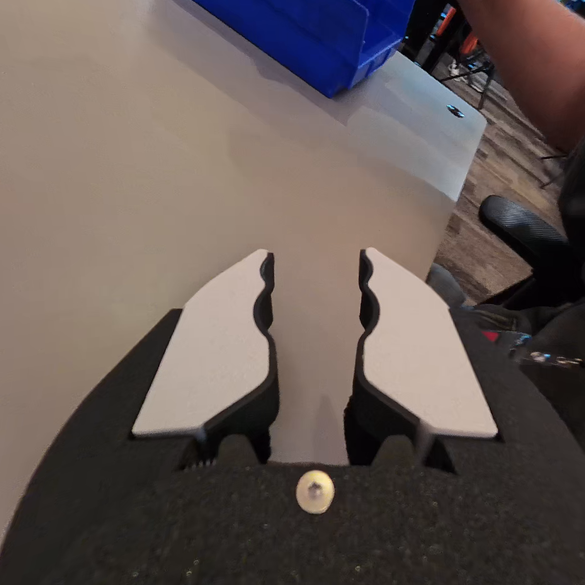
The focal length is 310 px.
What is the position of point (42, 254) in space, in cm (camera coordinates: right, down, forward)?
(-14.2, -2.3, 19.2)

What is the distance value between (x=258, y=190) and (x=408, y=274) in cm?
19.9

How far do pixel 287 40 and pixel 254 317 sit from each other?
1.344 feet

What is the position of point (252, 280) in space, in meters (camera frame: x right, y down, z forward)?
(-0.013, -0.004, 0.107)

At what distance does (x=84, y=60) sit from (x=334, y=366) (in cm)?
33.4

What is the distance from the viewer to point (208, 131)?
285 mm

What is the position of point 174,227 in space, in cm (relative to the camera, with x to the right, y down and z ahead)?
(-8.2, -4.8, 22.8)

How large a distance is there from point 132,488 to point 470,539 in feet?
0.177

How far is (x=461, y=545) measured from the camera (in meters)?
0.044

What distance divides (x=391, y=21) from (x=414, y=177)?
0.918 ft

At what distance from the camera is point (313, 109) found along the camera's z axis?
362 millimetres

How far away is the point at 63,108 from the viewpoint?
0.246 metres

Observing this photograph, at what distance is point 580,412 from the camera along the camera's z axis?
8.75 inches

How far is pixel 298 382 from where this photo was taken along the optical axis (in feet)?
0.667

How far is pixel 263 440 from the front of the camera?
181 mm

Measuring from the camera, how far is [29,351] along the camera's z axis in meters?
0.169

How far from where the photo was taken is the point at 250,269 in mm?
112

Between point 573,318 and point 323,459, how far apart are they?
9.89 inches
